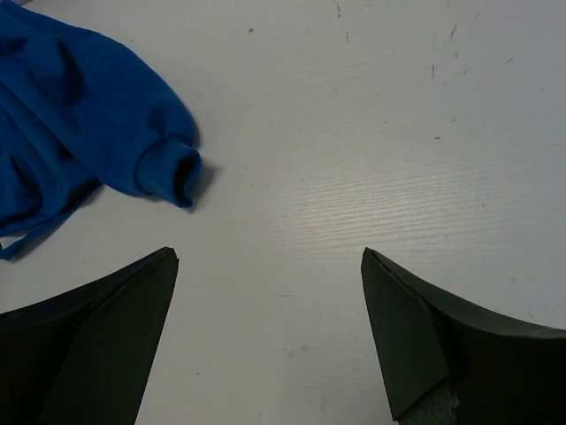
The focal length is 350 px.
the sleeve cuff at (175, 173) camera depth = 391 mm
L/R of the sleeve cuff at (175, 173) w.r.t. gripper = Left
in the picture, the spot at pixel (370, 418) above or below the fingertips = Below
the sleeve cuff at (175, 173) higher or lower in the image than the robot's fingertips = Higher
